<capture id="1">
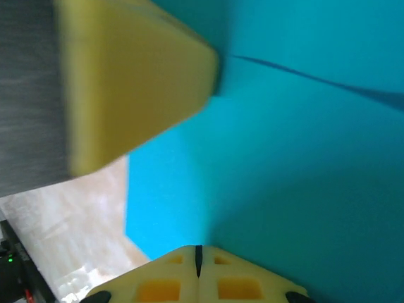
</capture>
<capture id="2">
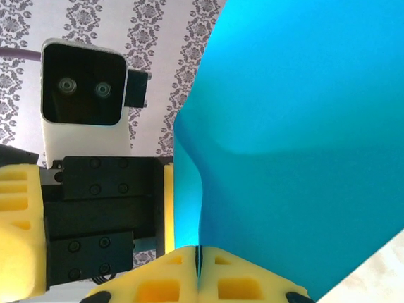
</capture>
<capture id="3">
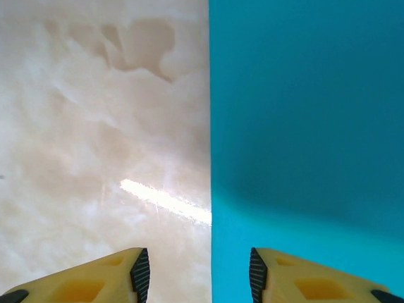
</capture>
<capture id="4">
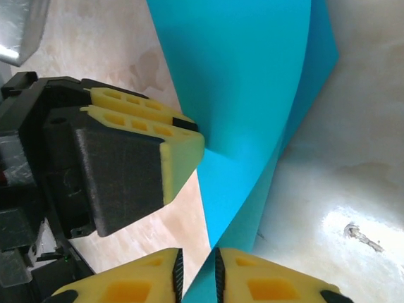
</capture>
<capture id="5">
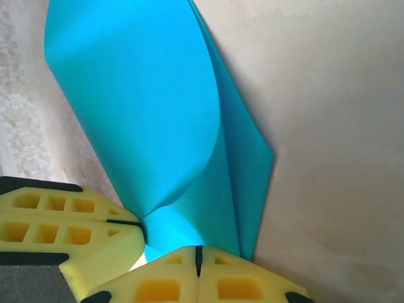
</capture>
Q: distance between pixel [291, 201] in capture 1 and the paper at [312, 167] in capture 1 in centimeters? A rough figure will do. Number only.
1
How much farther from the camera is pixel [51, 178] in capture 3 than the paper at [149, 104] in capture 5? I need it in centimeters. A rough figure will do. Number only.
7
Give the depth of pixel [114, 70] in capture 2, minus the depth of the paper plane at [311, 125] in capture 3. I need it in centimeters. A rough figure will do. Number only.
4
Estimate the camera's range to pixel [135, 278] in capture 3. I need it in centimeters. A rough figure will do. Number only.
8
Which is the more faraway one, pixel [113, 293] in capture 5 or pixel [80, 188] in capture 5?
pixel [80, 188] in capture 5
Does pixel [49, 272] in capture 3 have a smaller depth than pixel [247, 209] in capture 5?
nope
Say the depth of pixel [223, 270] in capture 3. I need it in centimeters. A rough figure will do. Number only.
14
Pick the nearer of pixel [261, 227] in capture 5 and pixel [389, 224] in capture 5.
pixel [389, 224] in capture 5
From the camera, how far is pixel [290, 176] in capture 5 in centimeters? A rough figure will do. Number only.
7
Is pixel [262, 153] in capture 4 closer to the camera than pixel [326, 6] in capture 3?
nope
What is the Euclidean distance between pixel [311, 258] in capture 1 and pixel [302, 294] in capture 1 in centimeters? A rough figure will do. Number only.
1
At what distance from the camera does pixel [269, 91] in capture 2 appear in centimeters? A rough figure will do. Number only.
15
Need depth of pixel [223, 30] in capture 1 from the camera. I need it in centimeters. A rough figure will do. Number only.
7
